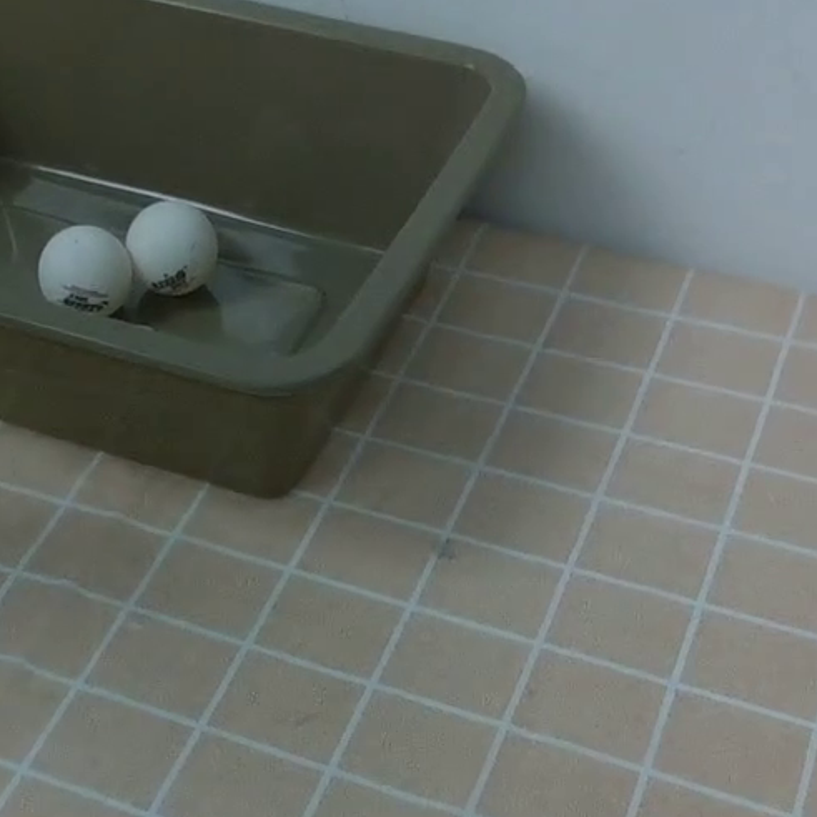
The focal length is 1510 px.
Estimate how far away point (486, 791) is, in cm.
49.5
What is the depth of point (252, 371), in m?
0.50
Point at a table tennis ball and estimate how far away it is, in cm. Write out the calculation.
Pixel: (173, 242)
Edge pixels: (152, 205), (194, 288)
Size in pixels = √((194 - 152)² + (288 - 205)²) = 93 px
Real size ≈ 4.0 cm
Distance from the camera = focal length × real size / size in pixels = 1510 × 4.0 / 93 = 64.9 cm
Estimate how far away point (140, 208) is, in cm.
71.6
